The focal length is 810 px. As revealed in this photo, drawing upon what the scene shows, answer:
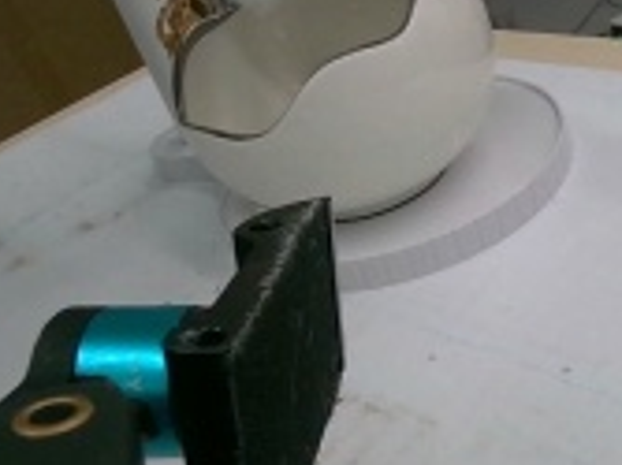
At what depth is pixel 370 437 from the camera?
25.8 cm

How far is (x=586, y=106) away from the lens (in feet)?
1.29

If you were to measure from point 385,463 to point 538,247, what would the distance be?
0.11 meters

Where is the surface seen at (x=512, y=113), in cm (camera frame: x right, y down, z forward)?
(9.6, -5.7, 38.1)

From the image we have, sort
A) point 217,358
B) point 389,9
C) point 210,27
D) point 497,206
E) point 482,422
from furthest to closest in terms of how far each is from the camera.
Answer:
point 210,27
point 389,9
point 497,206
point 482,422
point 217,358

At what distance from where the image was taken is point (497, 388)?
25.5 cm

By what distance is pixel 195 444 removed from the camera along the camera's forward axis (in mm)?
81

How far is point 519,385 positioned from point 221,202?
0.753 feet

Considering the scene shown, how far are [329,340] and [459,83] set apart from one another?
0.22 meters

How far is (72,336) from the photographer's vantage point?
93 millimetres

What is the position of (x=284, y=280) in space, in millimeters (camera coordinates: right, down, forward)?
(-3, 6, 96)

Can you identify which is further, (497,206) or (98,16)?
(98,16)

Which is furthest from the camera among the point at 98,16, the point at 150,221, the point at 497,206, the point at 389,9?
the point at 98,16

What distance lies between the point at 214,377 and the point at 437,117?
0.25 m

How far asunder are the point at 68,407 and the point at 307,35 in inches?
12.59

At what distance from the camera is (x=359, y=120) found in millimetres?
300

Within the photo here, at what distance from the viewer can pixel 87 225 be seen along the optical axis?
476 mm

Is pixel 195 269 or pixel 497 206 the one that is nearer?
pixel 497 206

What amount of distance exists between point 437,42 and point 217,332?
0.781 ft

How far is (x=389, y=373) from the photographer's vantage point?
28.1 centimetres

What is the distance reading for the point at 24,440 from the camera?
0.244 ft

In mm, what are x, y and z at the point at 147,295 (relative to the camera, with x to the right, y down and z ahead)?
(-71, 29, 388)

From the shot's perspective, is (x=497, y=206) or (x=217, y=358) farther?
(x=497, y=206)
